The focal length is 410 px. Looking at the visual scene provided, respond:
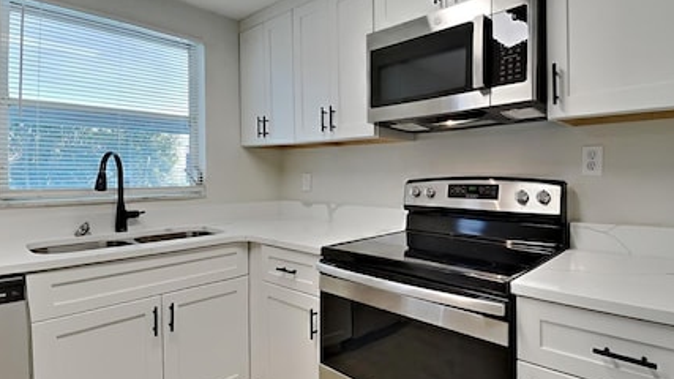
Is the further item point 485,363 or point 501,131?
point 501,131

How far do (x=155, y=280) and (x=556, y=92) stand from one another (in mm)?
1780

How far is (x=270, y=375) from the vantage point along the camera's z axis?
203 cm

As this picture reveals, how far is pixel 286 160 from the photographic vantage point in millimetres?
3014

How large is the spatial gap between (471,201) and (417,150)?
476 millimetres

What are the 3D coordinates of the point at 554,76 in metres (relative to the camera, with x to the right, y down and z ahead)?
(0.74, -0.38, 1.28)

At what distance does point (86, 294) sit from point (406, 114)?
144 cm

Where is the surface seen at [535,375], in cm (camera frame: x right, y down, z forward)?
(53, 49, 101)

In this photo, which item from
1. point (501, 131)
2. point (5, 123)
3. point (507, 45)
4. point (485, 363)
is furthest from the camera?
point (5, 123)

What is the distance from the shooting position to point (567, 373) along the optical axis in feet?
3.14

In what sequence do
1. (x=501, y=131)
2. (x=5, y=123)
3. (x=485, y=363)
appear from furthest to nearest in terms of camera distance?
(x=5, y=123) > (x=501, y=131) > (x=485, y=363)

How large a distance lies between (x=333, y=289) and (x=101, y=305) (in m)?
0.93

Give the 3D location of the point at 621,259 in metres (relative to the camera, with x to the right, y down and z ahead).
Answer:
(0.96, 0.24, 1.26)

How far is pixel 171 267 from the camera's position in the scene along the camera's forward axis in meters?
1.93

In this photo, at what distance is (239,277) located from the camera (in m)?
2.14

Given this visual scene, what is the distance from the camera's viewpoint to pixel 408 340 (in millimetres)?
1313

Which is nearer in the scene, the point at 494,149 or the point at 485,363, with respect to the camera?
the point at 485,363

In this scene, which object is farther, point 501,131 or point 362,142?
point 362,142

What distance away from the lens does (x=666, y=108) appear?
3.47 feet

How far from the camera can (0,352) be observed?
4.98ft

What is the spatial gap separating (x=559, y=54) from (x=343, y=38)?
3.59ft

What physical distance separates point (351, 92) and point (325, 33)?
0.38m

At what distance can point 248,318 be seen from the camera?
2168 mm
